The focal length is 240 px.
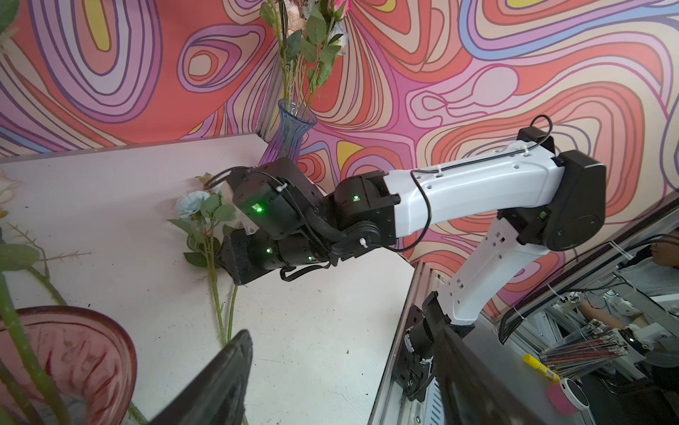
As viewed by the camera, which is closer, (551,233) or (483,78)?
(551,233)

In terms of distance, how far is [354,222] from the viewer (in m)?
0.25

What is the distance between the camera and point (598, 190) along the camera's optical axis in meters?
0.25

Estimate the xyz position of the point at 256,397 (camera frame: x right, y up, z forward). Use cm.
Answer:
(-12.0, -24.9, 33.4)

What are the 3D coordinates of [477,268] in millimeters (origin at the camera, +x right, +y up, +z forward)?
(214, -88, 375)

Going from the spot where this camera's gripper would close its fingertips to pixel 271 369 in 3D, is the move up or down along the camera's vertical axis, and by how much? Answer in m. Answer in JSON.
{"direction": "down", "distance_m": 0.181}

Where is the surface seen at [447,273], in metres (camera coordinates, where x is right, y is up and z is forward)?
(0.345, -0.197, 0.776)

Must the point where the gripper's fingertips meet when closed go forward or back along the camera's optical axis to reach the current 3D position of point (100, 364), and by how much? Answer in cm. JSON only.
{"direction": "forward", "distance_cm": 5.1}

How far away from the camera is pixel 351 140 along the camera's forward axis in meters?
0.78

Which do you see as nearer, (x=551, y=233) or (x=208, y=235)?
(x=551, y=233)

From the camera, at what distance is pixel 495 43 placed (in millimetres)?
547

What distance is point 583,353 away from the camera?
25.86 inches

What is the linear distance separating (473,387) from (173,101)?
2.506 feet

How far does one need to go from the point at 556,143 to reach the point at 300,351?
0.70 metres

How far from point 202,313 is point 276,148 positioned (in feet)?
1.24

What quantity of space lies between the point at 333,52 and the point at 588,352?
100.3cm

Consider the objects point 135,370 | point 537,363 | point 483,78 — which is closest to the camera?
point 135,370

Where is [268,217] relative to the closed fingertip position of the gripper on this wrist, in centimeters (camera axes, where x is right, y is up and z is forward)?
(-7.2, 4.3, 14.2)

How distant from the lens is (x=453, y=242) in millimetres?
734

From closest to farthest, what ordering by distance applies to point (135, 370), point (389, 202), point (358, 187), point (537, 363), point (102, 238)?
point (135, 370) < point (389, 202) < point (358, 187) < point (102, 238) < point (537, 363)

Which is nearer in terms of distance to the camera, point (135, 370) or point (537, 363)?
point (135, 370)

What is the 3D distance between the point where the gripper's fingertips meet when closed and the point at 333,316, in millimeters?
420

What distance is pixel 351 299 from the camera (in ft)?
1.77

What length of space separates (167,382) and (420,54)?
2.594 ft

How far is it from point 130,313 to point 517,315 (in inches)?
34.73

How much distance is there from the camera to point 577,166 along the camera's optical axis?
0.24 m

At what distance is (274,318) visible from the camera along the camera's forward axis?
42.3 centimetres
